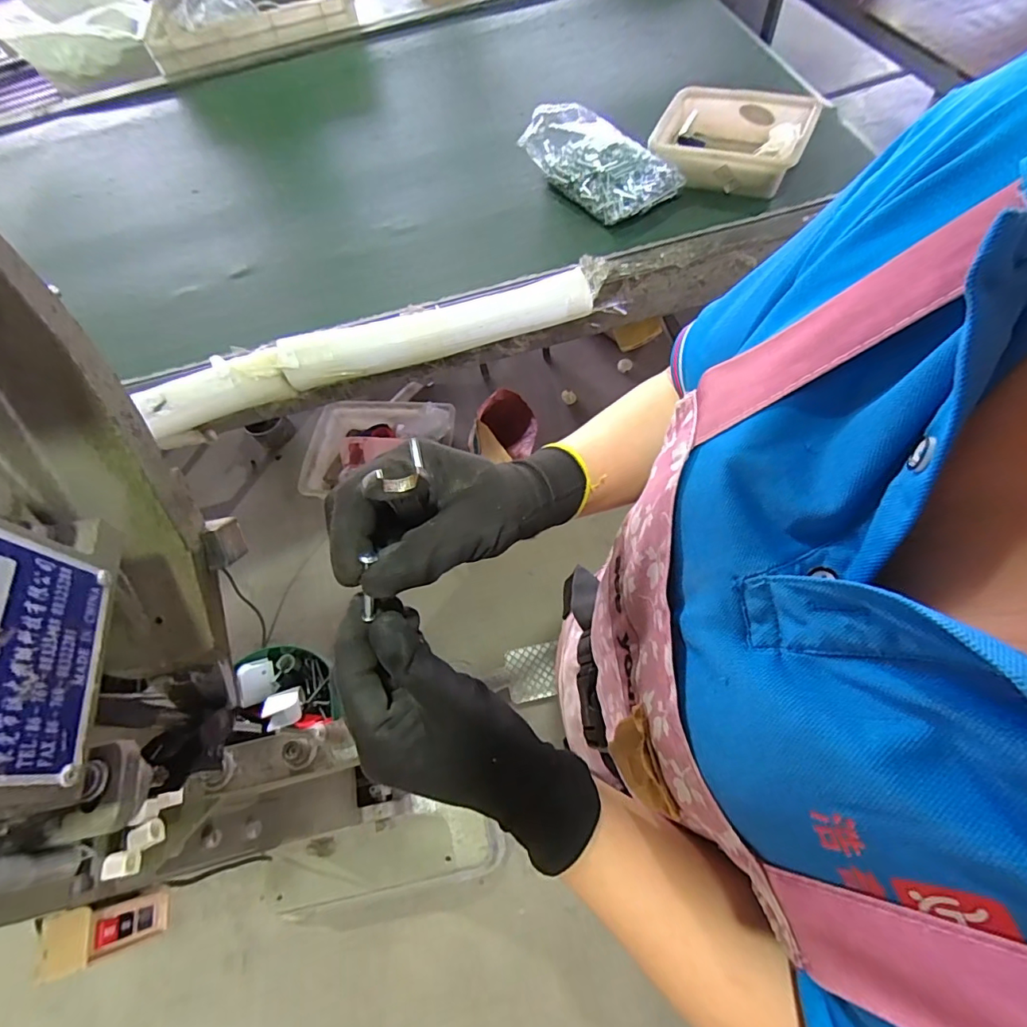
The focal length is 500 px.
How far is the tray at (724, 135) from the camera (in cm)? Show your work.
Edges: (650, 135), (805, 151)
Real size ≈ 25.9 cm
Size in the image = √((805 − 650)² + (151 − 135)²) = 156 px
Distance = focal length × real size ÷ size in the image = 500 × 25.9 ÷ 156 = 83.0 cm
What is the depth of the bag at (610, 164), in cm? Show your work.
Edges: (534, 109), (666, 201)
Real size ≈ 27.5 cm
Size in the image = √((666 − 534)² + (201 − 109)²) = 161 px
Distance = focal length × real size ÷ size in the image = 500 × 27.5 ÷ 161 = 85.4 cm
